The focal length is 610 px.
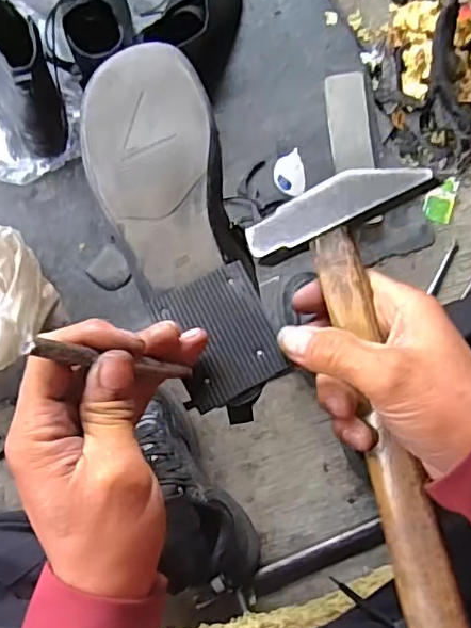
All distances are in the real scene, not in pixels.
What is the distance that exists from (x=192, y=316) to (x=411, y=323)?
0.116 m

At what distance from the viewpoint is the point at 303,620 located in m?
0.443

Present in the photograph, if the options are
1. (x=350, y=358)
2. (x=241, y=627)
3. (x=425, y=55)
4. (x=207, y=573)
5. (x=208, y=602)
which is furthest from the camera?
(x=425, y=55)

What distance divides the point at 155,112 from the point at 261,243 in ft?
0.339

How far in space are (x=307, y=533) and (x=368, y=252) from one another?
0.336m

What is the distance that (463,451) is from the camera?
0.282 metres

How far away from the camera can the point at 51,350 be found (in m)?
0.260

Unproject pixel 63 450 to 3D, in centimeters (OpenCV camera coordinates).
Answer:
(-7.6, 6.0, 26.2)

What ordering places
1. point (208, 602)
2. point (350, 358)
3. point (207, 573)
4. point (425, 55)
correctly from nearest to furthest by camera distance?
point (350, 358) → point (207, 573) → point (208, 602) → point (425, 55)

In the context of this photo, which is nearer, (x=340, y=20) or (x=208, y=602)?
(x=208, y=602)

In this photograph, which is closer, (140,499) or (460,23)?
(140,499)

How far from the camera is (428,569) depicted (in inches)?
12.02

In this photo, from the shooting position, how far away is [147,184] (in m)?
0.368

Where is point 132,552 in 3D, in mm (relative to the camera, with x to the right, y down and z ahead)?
(-45, 105, 259)

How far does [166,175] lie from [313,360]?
14.4 centimetres

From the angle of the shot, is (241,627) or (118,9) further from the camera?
(118,9)

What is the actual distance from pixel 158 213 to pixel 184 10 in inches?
16.26

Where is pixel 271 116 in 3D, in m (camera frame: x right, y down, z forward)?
(0.042, -0.233, 0.759)

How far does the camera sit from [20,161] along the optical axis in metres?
0.722

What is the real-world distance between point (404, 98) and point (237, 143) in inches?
7.88

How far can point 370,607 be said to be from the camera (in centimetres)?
37.6

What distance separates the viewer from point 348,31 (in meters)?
0.766

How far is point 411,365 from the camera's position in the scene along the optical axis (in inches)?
11.29
